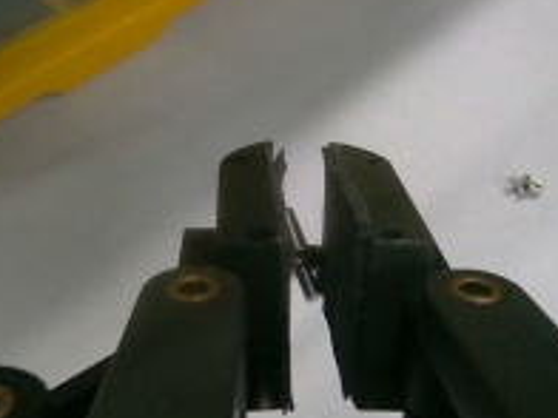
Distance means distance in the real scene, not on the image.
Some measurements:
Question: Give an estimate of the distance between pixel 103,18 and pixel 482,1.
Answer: 19.2 cm.

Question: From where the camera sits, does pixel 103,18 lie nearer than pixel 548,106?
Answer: Yes.

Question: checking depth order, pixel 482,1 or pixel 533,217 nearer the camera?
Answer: Pixel 533,217.

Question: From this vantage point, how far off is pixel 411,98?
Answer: 29.1 cm.

